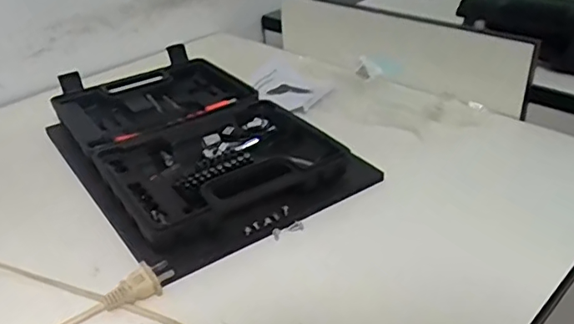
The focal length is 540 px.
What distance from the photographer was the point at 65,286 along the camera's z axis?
0.442m

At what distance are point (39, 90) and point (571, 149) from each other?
689 millimetres

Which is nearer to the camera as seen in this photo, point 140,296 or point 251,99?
point 140,296

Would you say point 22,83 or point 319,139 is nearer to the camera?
point 319,139

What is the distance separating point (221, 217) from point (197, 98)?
27.2 cm

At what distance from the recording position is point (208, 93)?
70.9cm

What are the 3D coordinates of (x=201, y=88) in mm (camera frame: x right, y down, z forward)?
(-114, -98, 722)

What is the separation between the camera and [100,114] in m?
0.655

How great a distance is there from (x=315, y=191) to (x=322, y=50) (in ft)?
1.271

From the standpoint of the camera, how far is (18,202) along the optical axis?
552mm

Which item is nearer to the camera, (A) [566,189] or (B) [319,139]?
(B) [319,139]

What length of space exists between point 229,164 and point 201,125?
0.284 ft

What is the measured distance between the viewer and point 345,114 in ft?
2.266

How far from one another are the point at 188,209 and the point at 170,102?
0.241 m

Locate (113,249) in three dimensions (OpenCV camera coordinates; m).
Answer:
(-0.153, 0.077, 0.476)

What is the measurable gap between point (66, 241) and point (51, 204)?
71 mm

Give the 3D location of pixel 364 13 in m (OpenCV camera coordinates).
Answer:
(0.111, -0.212, 0.777)

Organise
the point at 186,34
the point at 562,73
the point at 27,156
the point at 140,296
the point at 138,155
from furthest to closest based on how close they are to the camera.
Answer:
the point at 186,34
the point at 562,73
the point at 27,156
the point at 138,155
the point at 140,296

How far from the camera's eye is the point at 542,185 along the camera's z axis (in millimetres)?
647

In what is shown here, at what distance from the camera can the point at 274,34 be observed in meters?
1.013

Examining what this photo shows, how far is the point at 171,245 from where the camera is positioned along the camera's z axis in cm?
44.3

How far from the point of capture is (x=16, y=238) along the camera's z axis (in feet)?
1.640

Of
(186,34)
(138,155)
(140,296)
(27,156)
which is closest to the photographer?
(140,296)
